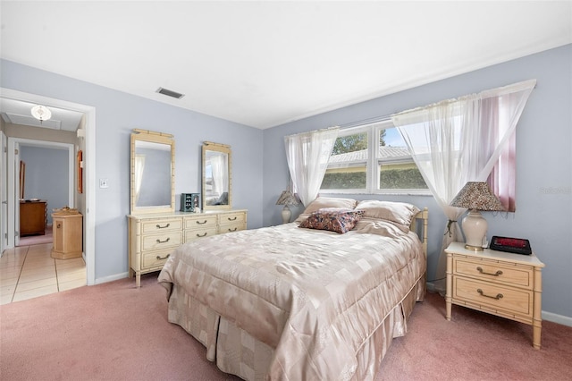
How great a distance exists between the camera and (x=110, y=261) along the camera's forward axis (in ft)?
9.98

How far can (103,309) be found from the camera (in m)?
2.29

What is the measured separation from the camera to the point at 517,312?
1813 millimetres

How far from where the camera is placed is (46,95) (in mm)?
2584

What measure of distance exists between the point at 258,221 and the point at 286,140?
1735 mm

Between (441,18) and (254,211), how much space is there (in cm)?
388

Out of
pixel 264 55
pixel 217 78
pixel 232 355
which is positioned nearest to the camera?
pixel 232 355

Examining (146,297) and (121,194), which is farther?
(121,194)

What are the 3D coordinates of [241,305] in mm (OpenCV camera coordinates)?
(-255, 661, 1348)

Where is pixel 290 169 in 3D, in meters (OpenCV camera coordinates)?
(0.07, -0.37, 4.15)

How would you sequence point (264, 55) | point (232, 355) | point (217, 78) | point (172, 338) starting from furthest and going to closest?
1. point (217, 78)
2. point (264, 55)
3. point (172, 338)
4. point (232, 355)

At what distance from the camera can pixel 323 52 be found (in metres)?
2.24

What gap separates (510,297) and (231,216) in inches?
131

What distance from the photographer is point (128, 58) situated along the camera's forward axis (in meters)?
2.36

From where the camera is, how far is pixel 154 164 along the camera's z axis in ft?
11.1

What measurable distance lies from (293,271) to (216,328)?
717mm

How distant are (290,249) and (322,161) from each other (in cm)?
221

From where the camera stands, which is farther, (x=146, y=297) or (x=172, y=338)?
(x=146, y=297)

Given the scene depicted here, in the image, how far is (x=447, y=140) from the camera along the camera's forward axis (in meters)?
2.58

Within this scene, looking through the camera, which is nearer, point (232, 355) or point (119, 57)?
point (232, 355)

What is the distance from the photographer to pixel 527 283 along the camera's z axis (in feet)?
5.83

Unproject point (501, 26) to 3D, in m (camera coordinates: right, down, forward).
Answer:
(1.74, -1.33, 1.89)

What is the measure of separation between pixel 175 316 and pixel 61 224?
347 centimetres
